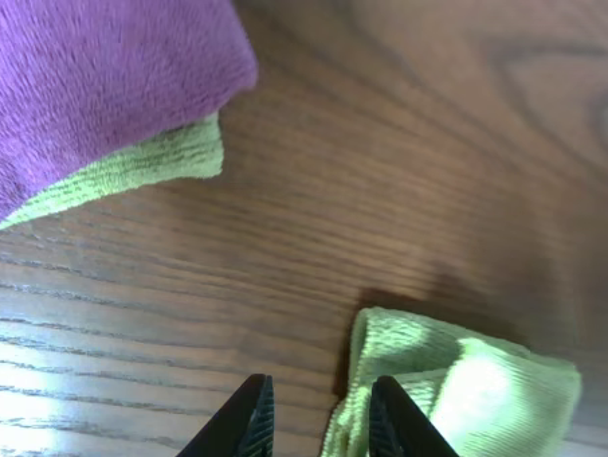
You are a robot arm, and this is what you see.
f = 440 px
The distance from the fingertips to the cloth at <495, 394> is 0.152 meters.
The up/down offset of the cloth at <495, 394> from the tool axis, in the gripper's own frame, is 0.088 meters down.
